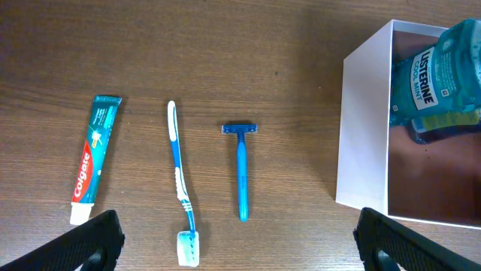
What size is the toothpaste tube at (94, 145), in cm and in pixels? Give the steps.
True size ≈ 14.5 cm
Edge pixels: (74, 224), (108, 96)
Size in pixels = sqrt((108 - 74)^2 + (224 - 96)^2) = 132 px
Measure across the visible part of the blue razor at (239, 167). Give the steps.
True size ≈ 10.9 cm
Edge pixels: (239, 124), (239, 217)
Size in pixels = 217 - 124 = 93 px
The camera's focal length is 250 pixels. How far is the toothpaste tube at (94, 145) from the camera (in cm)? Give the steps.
Distance from the camera = focal length * true size / size in pixels = 250 * 14.5 / 132 = 27.5 cm
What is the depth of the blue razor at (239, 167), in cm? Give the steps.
Distance from the camera = focal length * true size / size in pixels = 250 * 10.9 / 93 = 29.3 cm
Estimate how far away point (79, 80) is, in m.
0.295
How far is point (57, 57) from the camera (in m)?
0.296
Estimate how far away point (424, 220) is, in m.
0.221
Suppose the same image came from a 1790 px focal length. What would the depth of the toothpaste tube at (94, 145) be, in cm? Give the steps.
Distance from the camera = focal length * true size / size in pixels = 1790 * 14.5 / 132 = 196.6 cm
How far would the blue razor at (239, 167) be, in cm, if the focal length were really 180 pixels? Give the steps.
Distance from the camera = focal length * true size / size in pixels = 180 * 10.9 / 93 = 21.1 cm
